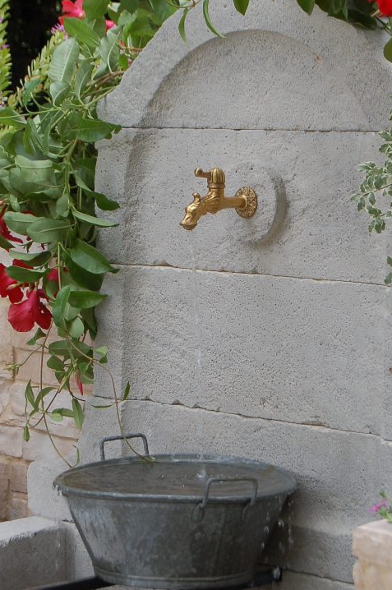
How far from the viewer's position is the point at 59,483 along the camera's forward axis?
3.21m

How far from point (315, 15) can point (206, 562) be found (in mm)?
1522

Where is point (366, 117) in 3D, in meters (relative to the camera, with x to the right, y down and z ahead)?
(0.46, -0.48, 3.21)

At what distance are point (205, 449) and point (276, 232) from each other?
0.72 m

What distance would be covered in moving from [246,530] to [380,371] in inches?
22.3

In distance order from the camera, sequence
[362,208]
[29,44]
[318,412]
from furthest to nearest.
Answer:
[29,44] → [318,412] → [362,208]

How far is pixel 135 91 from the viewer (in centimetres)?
371

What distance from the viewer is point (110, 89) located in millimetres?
3883

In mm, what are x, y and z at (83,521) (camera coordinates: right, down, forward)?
(-302, 607, 3147)

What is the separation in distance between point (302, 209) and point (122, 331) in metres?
0.76

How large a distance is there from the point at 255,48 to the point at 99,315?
3.26 ft

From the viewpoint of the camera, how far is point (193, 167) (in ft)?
12.0

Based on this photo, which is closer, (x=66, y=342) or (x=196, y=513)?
(x=196, y=513)

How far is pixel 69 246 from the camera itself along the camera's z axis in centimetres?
371

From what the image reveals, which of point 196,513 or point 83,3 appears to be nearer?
point 196,513

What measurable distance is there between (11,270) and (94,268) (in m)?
0.26

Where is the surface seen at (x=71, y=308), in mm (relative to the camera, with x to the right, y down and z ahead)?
(-389, 43, 3699)

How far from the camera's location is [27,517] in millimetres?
4149

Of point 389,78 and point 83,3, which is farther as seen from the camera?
point 83,3

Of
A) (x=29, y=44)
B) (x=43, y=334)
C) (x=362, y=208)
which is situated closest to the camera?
(x=362, y=208)

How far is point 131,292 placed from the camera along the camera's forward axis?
3785mm

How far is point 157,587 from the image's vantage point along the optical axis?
3.09m

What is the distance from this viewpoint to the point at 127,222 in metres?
3.79
